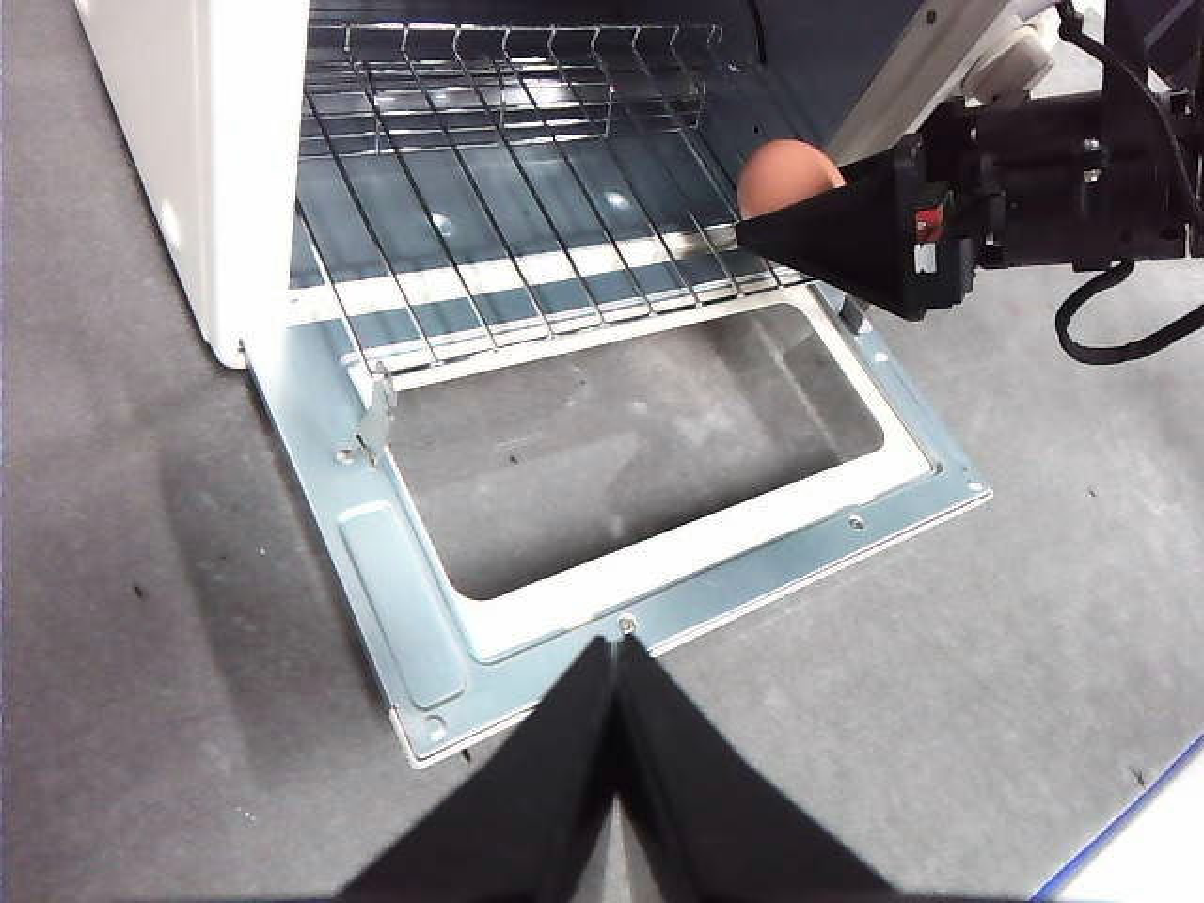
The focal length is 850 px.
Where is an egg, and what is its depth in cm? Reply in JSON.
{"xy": [787, 170], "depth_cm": 38.2}
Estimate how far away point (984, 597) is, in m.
0.433
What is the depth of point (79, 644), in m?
0.278
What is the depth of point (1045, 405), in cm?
53.2
